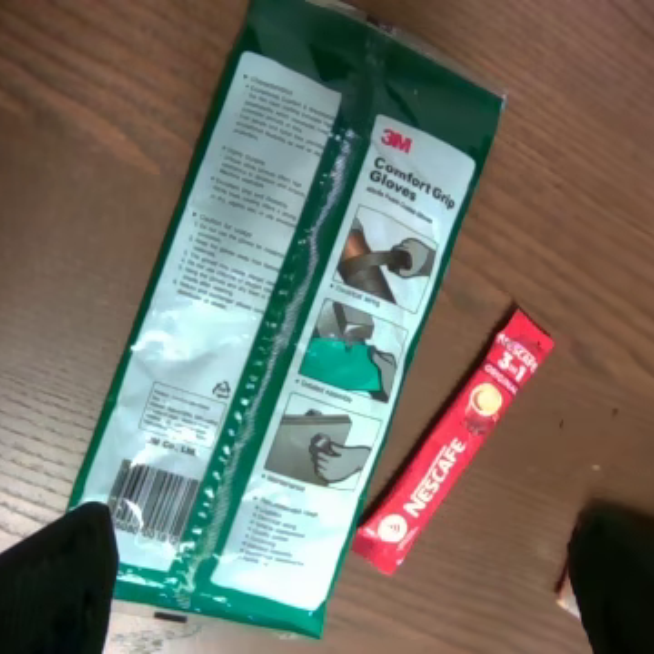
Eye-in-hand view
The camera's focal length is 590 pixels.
**Question:** Treating the picture as a map oriented with north at the top, which is further south: the barcode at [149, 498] or the green packet at [347, 135]? Answer in JSON.
**Answer:** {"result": "the barcode"}

**Question:** So that the arms' paths don't cross, which object should the right-hand arm in the image handle, the barcode or the green packet at [347, 135]? Answer in JSON.
**Answer:** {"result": "the green packet"}

**Question:** In a pixel editor, which arrow, right or left, would you hold to drag a marker placed on the barcode over to the green packet at [347, 135]? Answer in JSON.
**Answer:** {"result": "right"}

